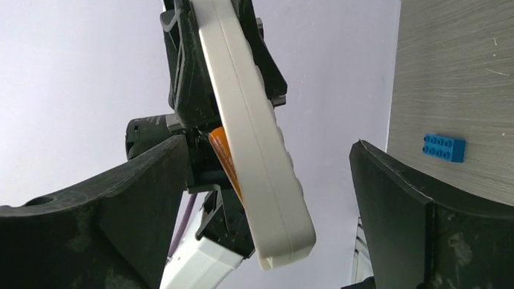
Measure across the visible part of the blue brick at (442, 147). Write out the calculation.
Real size ≈ 5.9 cm
Endpoints: (424, 144), (464, 151)
Size in pixels = √((464 − 424)² + (151 − 144)²) = 41 px
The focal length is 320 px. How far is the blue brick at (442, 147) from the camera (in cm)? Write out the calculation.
Depth = focal length × real size / size in pixels = 320 × 5.9 / 41 = 46.0 cm
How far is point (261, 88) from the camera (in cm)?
12.6
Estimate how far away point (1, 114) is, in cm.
60.7
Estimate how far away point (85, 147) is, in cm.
63.4
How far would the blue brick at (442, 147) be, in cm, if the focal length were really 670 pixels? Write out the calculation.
Depth = focal length × real size / size in pixels = 670 × 5.9 / 41 = 96.4 cm
